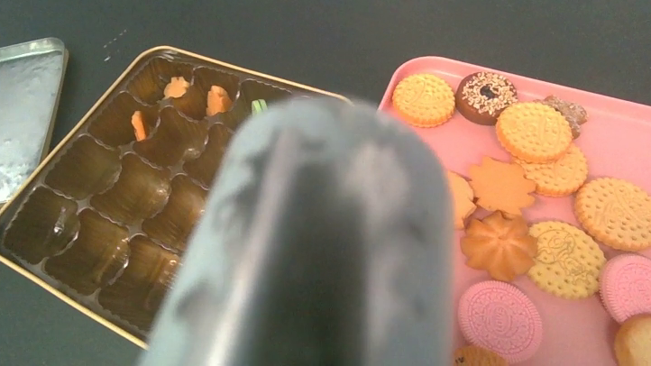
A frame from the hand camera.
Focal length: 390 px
> Does the round orange cookie seen at column 422, row 96 span less than 32 mm in width? True or false?
false
> which way does the brown-gold compartmented tin seen at column 89, row 230 move in the image to get to the round orange cookie seen at column 422, row 96, up or down?
up
> Tell me: right or left, which way does the pink sandwich cookie seen at column 499, row 316 have to move to be centred across the width of the photo?
left
> If the round orange cookie seen at column 422, row 96 were picked up and set down at the brown-gold compartmented tin seen at column 89, row 230, which way would it have moved across the image: left or right?
left
> quick one: does the pink tray seen at column 631, row 141 move right or left to get to the round orange cookie seen at column 422, row 96?
left
> If the robot picked up the brown-gold compartmented tin seen at column 89, row 230 and carried it over to the pink sandwich cookie seen at column 499, row 316, would it move up or down in the image?
down
> As seen in the frame, should the pink tray seen at column 631, row 141 be carried up or down to reach the pink sandwich cookie seen at column 499, row 316?
down
